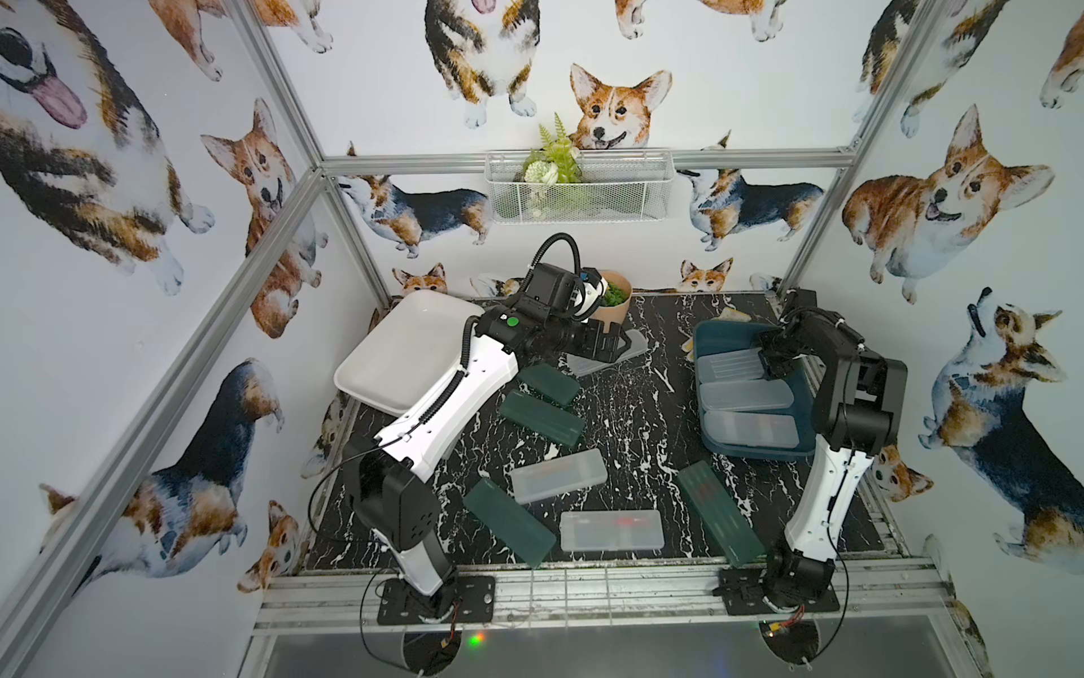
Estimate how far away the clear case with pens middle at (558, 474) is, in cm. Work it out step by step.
Opposite edges: (512, 486), (605, 461)
Physical span: about 20.0 cm
Span in pixels = sqrt((605 - 512)^2 + (486 - 461)^2) = 96 px
Focal length: about 420 px
Distance from the camera = focal length * physical span / span in pixels = 420 * 20.0 / 96 = 87.5 cm
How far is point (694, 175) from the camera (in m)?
1.007
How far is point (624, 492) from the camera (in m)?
0.880
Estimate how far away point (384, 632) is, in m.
0.727
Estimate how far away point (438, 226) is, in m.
1.103
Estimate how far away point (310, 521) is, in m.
0.447
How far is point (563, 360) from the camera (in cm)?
109.2
